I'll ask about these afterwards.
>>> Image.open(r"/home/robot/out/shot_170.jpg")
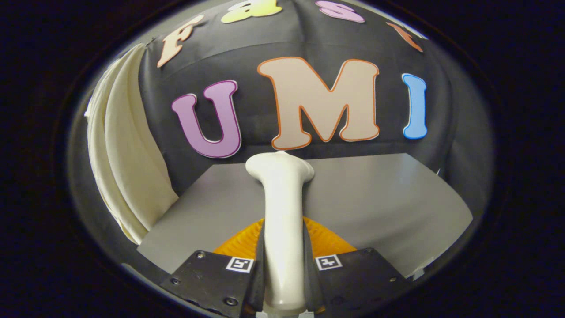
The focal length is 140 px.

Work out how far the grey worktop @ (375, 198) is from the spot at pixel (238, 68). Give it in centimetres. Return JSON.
{"answer_cm": 48.3}
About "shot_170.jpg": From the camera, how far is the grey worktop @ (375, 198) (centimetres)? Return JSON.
{"answer_cm": 18.3}
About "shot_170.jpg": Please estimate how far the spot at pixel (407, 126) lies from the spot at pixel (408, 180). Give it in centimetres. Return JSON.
{"answer_cm": 32.2}
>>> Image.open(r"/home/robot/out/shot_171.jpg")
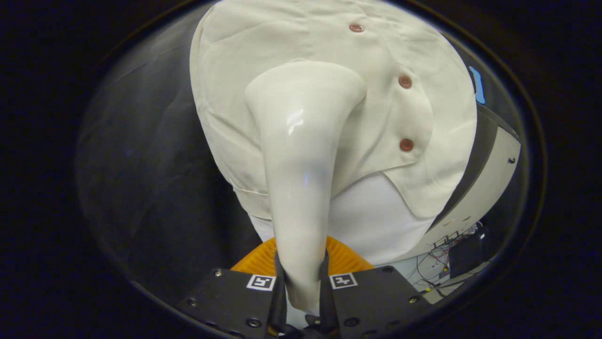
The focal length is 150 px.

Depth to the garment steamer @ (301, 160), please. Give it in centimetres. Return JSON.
{"answer_cm": 9.1}
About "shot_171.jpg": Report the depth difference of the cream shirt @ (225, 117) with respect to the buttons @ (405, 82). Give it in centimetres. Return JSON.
{"answer_cm": 5.1}
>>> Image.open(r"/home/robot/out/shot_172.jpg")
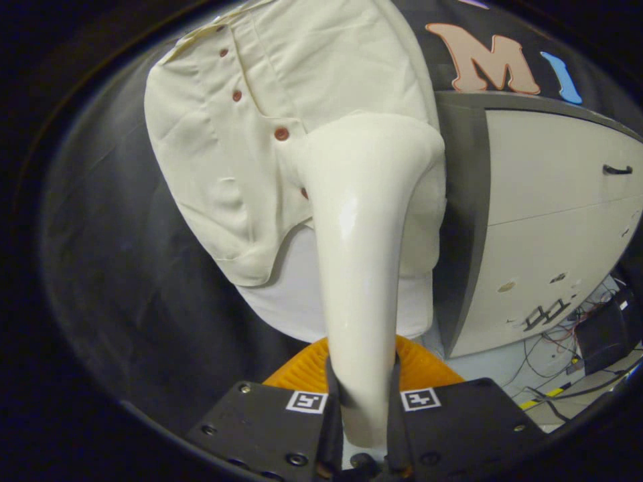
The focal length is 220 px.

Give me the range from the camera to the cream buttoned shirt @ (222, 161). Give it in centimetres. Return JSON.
{"answer_cm": 22.6}
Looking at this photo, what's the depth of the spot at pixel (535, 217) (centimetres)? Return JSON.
{"answer_cm": 15.7}
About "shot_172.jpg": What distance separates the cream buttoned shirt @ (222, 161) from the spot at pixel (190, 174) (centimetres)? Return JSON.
{"answer_cm": 6.8}
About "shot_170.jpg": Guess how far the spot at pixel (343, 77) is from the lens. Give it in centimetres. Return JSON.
{"answer_cm": 31.5}
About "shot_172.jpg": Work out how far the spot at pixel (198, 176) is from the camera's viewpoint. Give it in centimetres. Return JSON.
{"answer_cm": 24.9}
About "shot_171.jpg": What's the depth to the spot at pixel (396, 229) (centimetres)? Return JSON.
{"answer_cm": 21.5}
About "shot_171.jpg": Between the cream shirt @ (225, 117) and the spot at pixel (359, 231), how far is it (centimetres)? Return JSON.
{"answer_cm": 26.0}
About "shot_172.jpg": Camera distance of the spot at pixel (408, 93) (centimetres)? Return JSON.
{"answer_cm": 13.9}
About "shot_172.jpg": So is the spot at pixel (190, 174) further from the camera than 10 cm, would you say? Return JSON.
{"answer": true}
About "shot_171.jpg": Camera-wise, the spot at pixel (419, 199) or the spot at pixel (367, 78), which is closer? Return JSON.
{"answer": "spot at pixel (367, 78)"}
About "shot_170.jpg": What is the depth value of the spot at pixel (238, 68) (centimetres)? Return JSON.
{"answer_cm": 31.1}
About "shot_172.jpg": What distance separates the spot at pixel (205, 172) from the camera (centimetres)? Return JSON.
{"answer_cm": 24.2}
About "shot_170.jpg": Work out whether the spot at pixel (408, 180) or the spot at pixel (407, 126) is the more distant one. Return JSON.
{"answer": "spot at pixel (407, 126)"}
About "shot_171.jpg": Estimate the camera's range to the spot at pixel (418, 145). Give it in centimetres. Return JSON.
{"answer_cm": 13.5}
